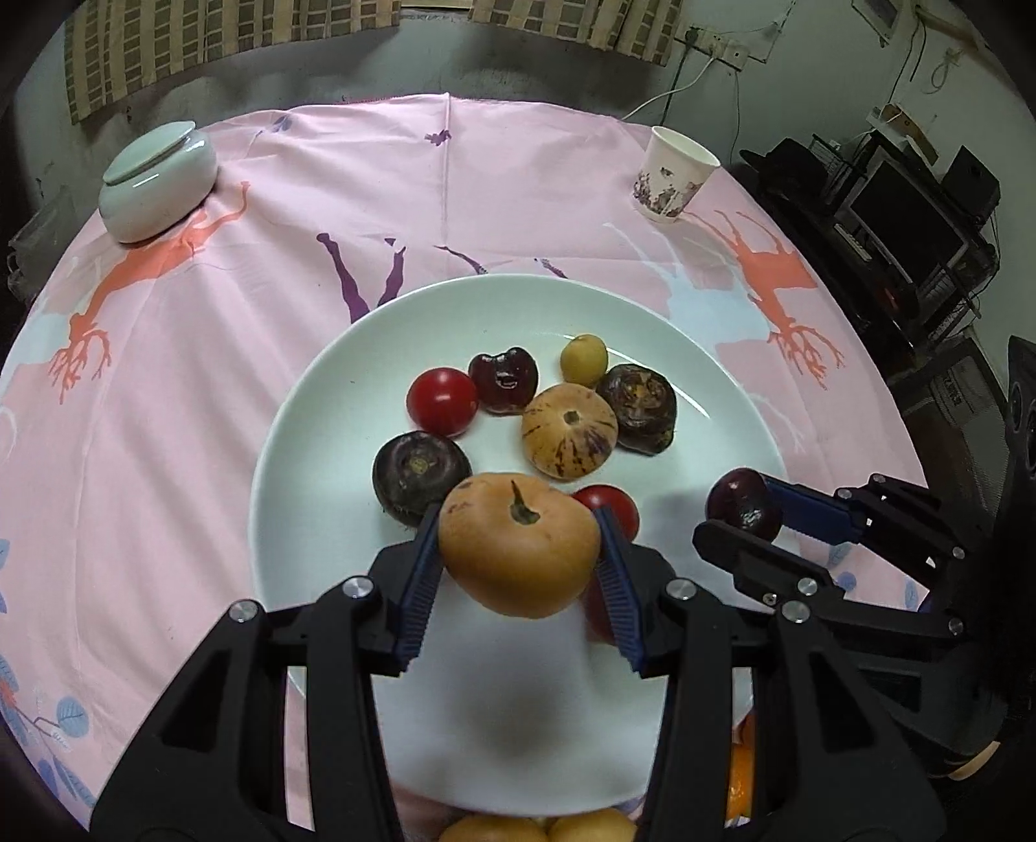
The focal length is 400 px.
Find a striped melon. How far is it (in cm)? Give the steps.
Pixel: (568, 431)
Edges: (532, 401), (603, 463)
Size in pixels = √((603 - 532)² + (463 - 401)²) = 94 px
Physical size ≈ 4.0 cm
Distance from the camera = focal length × physical size / size in pixels = 400 × 4.0 / 94 = 17.0 cm
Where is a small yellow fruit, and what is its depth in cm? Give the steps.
Pixel: (585, 358)
Edges: (561, 354), (607, 365)
Size in pixels = √((607 - 561)² + (365 - 354)²) = 47 px
Physical size ≈ 2.5 cm
Distance from the camera = focal length × physical size / size in pixels = 400 × 2.5 / 47 = 21.3 cm
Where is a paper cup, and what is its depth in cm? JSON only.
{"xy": [674, 173], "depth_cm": 29.1}
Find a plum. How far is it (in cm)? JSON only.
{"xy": [745, 506], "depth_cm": 12.7}
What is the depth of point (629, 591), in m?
0.08
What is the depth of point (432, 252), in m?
0.25
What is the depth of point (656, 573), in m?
0.08
